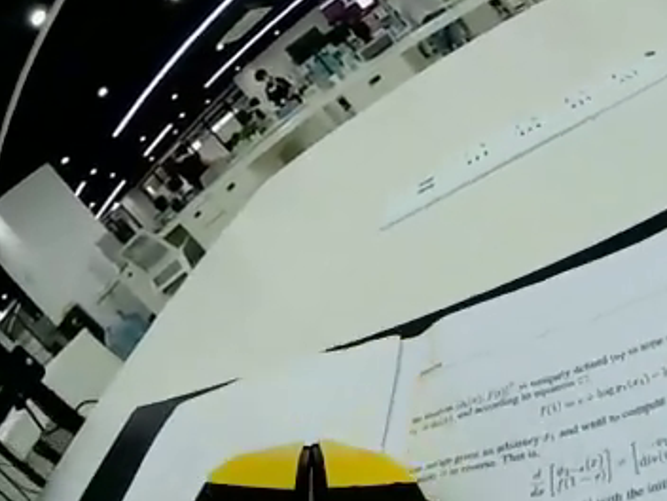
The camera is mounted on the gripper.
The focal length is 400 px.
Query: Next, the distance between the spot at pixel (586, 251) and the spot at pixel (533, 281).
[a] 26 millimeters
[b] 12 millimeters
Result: a
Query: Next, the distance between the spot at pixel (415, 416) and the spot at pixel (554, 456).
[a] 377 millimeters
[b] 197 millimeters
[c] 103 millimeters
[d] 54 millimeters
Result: d
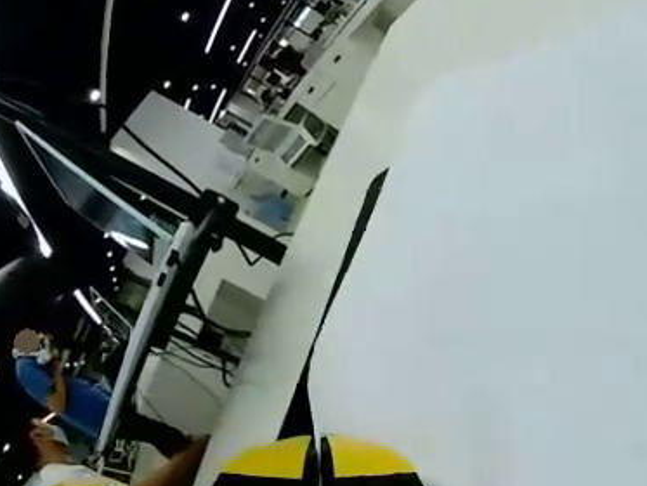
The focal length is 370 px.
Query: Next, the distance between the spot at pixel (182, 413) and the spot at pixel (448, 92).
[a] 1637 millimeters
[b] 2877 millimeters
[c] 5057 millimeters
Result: a
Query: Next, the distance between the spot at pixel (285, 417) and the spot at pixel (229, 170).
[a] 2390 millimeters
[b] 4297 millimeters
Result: b
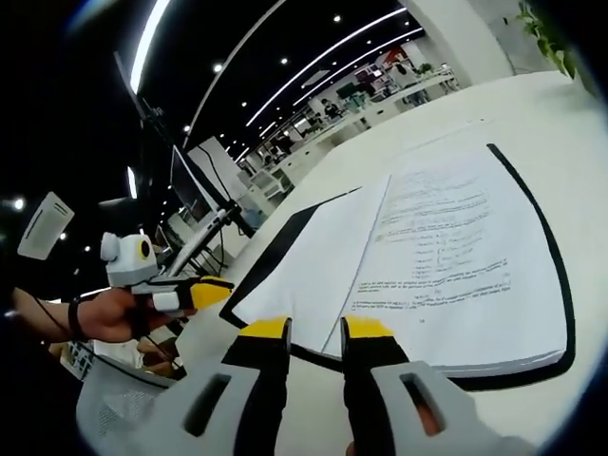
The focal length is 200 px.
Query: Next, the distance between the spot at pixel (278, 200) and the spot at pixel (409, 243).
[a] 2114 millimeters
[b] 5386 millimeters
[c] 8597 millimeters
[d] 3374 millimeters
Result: d
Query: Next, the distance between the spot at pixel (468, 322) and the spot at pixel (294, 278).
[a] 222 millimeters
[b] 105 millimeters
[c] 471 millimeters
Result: a
